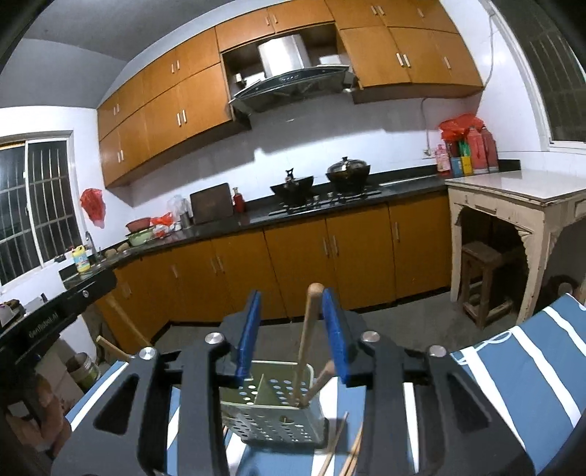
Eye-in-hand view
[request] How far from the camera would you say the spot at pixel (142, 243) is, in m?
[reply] That's 1.857 metres.
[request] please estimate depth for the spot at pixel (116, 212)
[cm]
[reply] Roughly 191.4 centimetres from the viewpoint.
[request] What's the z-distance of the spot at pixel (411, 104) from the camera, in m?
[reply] 1.476 metres or so.
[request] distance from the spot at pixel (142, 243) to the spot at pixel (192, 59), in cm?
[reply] Approximately 174.5 centimetres.
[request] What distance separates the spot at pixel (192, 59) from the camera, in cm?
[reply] It's 127.7 centimetres away.
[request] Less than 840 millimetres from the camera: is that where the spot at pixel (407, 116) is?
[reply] no
